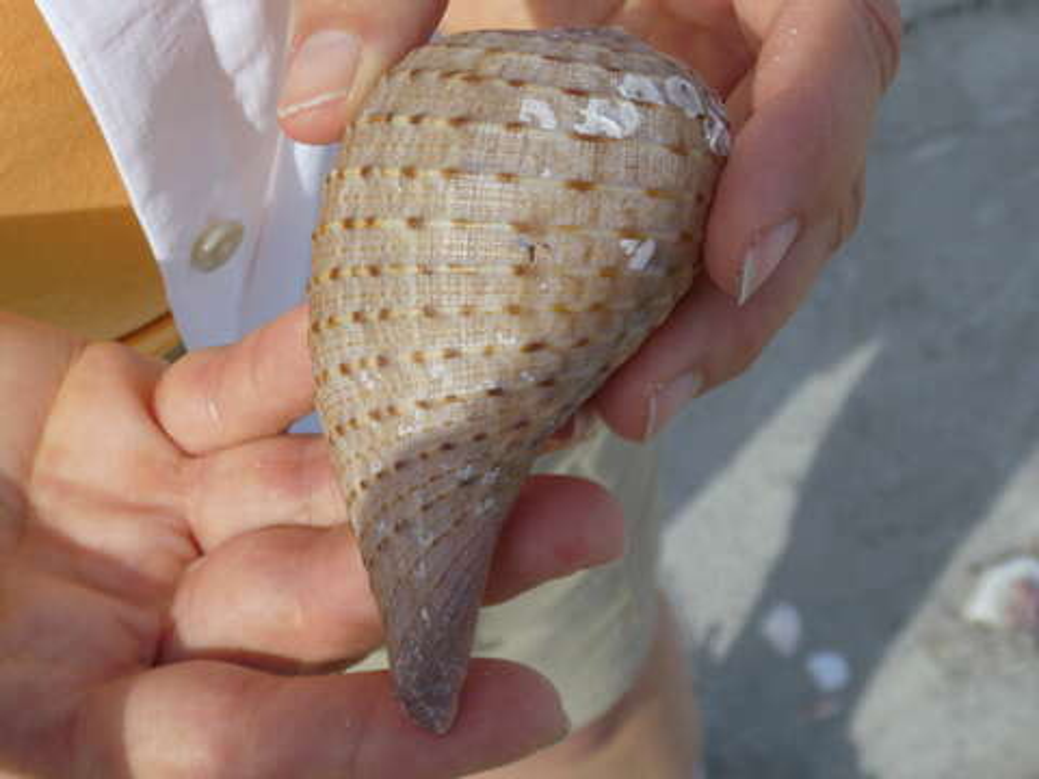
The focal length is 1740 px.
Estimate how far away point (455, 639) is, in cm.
25.1
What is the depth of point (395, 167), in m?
0.250
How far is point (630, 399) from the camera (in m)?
0.264
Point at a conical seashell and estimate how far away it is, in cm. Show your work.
Pixel: (492, 297)
Opposite edges: (401, 700), (583, 31)
Span in pixels = sqrt((583 - 401)^2 + (700 - 31)^2) = 693 px
True span ≈ 10.0 cm
Distance = focal length * true span / span in pixels = 1740 * 10.0 / 693 = 25.1 cm
